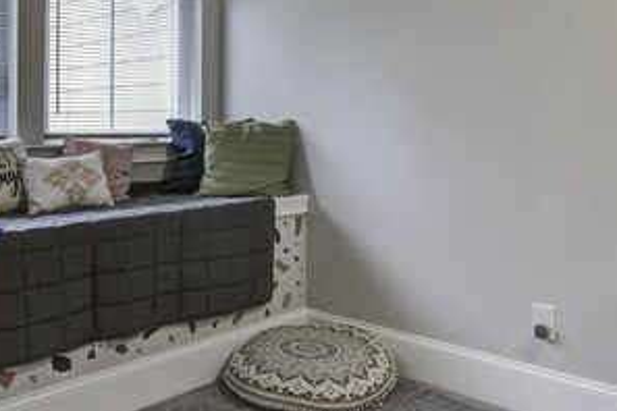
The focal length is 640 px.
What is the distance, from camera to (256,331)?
9.62 feet

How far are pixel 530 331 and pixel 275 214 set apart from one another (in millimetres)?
1183

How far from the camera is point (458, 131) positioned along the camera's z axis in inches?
97.9

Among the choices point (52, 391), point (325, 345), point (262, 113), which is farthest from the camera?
point (262, 113)

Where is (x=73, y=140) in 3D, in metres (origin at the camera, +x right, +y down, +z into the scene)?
(-1.04, -0.30, 2.83)

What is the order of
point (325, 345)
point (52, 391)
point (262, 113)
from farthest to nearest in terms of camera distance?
point (262, 113)
point (325, 345)
point (52, 391)

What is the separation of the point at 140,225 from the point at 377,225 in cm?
101

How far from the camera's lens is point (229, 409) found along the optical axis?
249 cm

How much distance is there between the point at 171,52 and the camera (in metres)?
3.33

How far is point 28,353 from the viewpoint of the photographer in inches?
84.5

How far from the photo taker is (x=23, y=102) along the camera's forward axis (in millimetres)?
2717

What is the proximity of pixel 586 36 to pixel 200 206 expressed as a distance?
1599 mm

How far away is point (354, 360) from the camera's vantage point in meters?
2.60

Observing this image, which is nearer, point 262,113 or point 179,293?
point 179,293

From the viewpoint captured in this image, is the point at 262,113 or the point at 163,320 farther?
the point at 262,113

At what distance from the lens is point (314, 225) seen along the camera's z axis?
3.08 meters

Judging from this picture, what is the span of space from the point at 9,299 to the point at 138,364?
59 cm

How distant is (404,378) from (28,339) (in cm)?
148

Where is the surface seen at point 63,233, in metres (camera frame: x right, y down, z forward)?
(-0.83, 0.09, 2.20)

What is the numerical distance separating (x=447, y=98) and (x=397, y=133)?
280 mm

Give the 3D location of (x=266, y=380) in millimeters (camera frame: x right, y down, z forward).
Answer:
(-155, 649, 2482)

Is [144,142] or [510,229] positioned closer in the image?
[510,229]

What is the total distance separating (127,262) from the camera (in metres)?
2.39
